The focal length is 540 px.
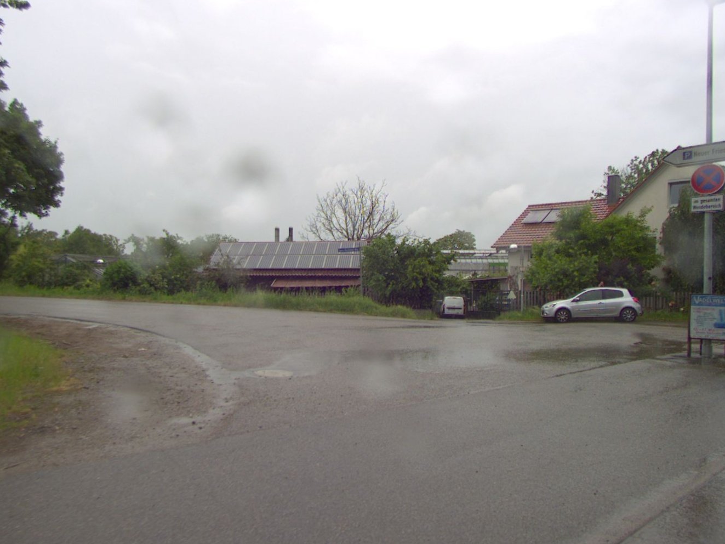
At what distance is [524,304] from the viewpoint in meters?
27.4

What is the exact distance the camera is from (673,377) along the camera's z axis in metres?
8.75

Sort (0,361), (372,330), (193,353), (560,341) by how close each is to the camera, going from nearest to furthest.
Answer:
(0,361) < (193,353) < (560,341) < (372,330)

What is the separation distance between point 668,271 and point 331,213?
20401 millimetres

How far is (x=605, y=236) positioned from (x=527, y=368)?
2321 cm

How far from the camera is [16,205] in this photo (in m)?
26.3

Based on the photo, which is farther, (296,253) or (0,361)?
(296,253)

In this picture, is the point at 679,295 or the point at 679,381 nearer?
the point at 679,381

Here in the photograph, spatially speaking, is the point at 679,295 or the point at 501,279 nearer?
the point at 679,295

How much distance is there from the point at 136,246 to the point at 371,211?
16338 mm

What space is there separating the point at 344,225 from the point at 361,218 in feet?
7.81

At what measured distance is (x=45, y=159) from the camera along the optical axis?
89.9 feet

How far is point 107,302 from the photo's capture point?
20.5 meters

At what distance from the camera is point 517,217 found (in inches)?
1569

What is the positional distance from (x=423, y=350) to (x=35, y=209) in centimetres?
2788

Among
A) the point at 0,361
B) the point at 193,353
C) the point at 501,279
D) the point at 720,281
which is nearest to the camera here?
the point at 0,361

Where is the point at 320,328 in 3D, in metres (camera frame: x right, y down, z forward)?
(-1.14, 1.45, 14.51)

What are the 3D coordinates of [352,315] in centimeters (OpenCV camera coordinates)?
(-41, 148, 1946)

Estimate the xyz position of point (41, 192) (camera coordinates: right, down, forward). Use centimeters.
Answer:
(-1707, -407, 2744)

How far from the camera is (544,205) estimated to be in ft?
132

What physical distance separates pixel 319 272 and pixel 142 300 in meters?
12.0

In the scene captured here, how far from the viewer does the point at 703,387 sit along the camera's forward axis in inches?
314

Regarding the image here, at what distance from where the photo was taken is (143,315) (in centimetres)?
1645
